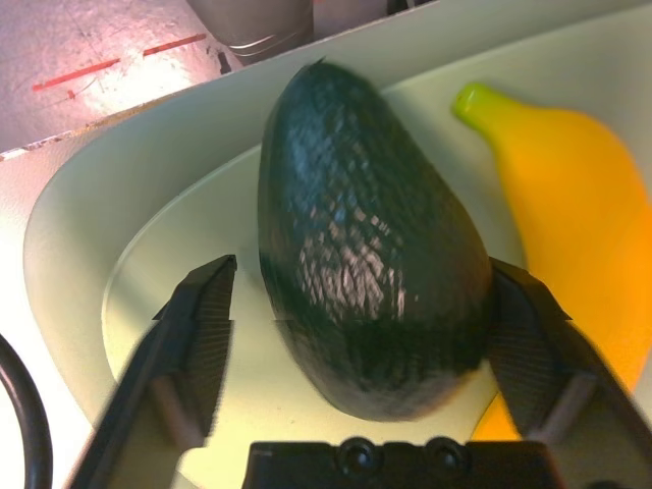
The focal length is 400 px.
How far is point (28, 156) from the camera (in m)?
0.131
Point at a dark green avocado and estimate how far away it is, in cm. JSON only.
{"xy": [368, 285], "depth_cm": 9.1}
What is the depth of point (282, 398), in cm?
16.3
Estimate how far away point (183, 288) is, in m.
0.101
